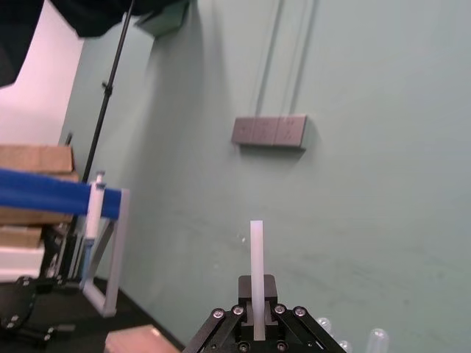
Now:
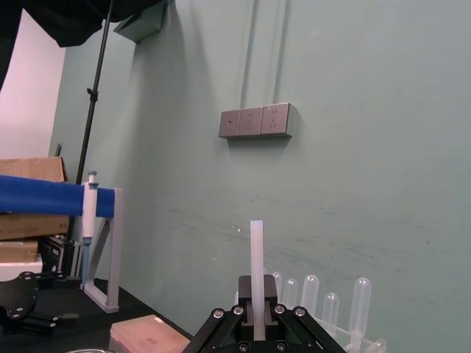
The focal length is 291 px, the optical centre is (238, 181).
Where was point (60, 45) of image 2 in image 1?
[79, 35]
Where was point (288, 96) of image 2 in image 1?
[306, 108]
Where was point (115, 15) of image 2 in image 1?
[136, 10]
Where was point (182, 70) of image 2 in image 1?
[199, 71]
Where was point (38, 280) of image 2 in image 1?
[37, 285]
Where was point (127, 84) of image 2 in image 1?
[142, 79]
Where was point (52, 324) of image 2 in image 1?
[47, 337]
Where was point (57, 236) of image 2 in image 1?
[60, 225]
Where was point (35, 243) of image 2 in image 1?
[39, 229]
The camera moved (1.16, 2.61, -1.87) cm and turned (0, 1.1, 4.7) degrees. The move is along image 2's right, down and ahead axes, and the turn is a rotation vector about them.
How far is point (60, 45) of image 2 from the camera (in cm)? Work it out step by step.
Match in image 1: (79, 35)
Lens distortion: small
Without the rotation = (79, 35) rotated by (0, -1.1, -4.7) degrees = (60, 47)
Shift in y = 47 - 45 = 2 px, too small to triangulate
Estimated depth: about 125.1 cm
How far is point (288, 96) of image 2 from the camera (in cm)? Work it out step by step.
Match in image 1: (306, 108)
Lens distortion: small
Without the rotation = (306, 108) rotated by (0, -1.1, -4.7) degrees = (294, 103)
Shift in y = 103 - 96 = 7 px, too small to triangulate
Estimated depth: about 84.2 cm
